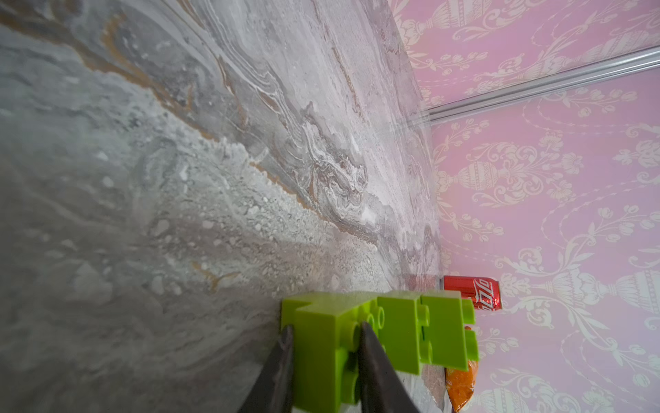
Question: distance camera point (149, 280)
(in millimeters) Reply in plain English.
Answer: I'd say 71 millimetres.

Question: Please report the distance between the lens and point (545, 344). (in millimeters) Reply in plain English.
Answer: It's roughly 554 millimetres from the lens.

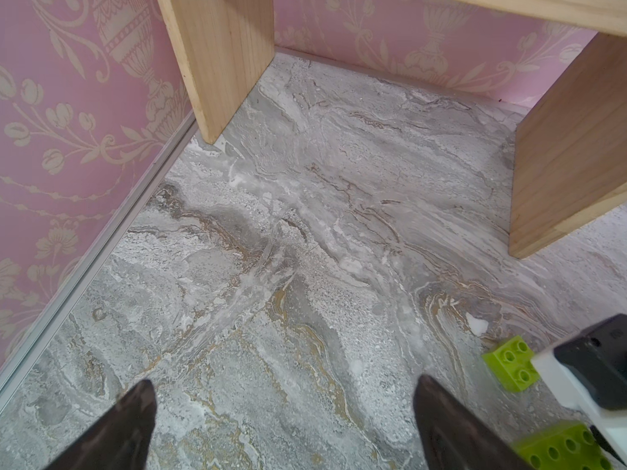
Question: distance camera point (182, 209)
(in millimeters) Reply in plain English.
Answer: I'd say 323 millimetres.

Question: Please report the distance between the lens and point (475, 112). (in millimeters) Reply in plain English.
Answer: It's roughly 435 millimetres from the lens.

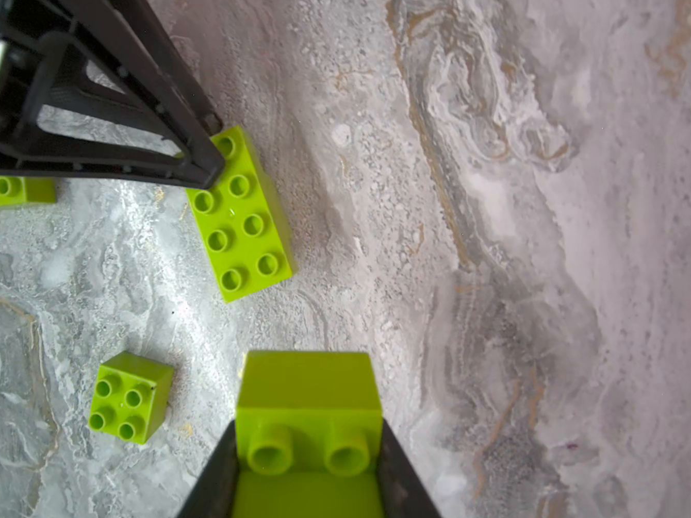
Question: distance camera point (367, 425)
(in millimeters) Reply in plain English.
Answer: I'd say 77 millimetres.

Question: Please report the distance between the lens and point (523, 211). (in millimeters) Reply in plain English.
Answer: It's roughly 183 millimetres from the lens.

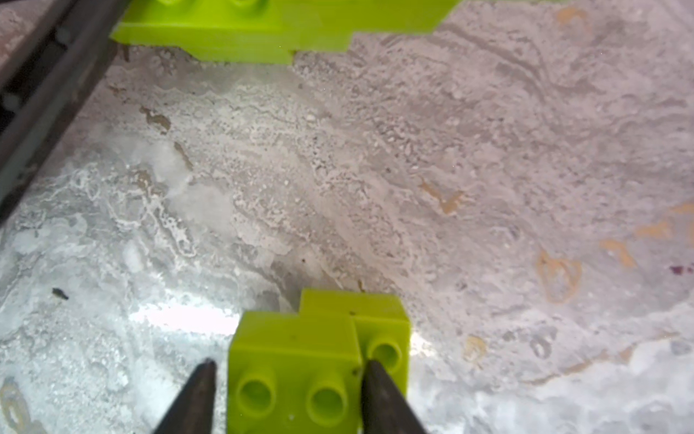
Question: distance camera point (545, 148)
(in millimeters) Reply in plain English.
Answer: I'd say 127 millimetres.

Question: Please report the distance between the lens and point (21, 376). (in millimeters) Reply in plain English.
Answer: It's roughly 125 millimetres from the lens.

